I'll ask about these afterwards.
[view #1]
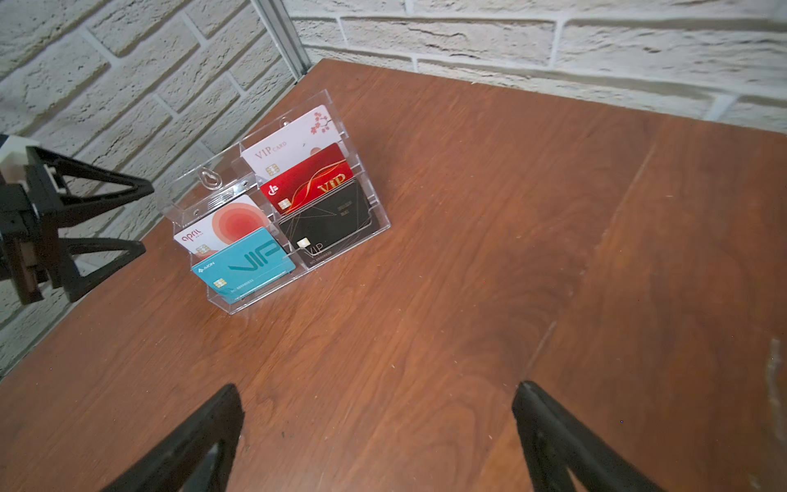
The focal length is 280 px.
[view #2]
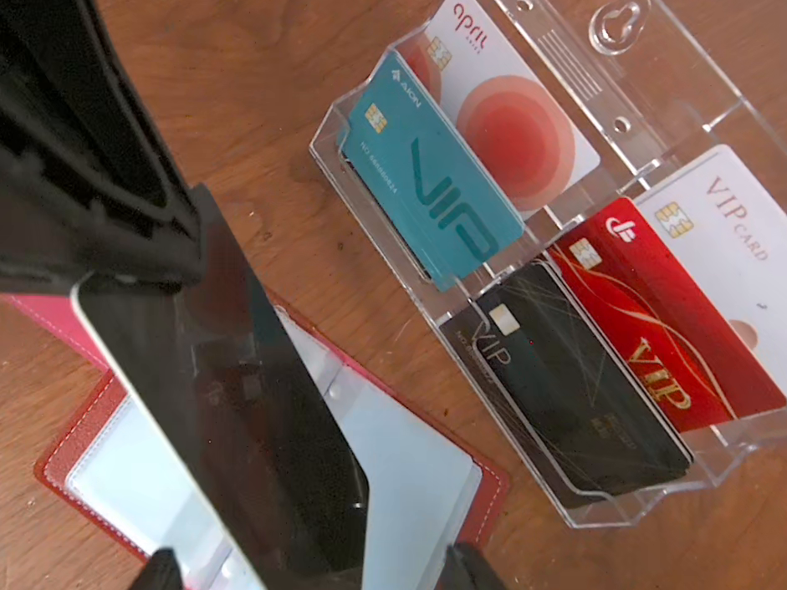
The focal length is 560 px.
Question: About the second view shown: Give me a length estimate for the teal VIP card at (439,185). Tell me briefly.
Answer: End to end, the teal VIP card at (439,185) spans about 8.7 centimetres.

